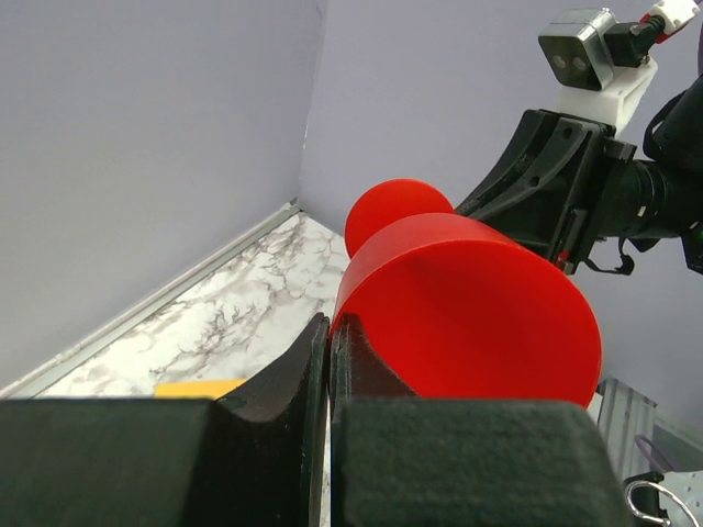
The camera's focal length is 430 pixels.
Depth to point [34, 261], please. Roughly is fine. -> Estimated at 52 cm.
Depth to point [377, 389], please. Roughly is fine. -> Estimated at 8 cm.
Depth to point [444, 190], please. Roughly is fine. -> Estimated at 80 cm.
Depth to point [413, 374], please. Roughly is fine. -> Estimated at 18 cm.
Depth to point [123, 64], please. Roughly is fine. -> Estimated at 48 cm.
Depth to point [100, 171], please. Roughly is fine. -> Estimated at 53 cm.
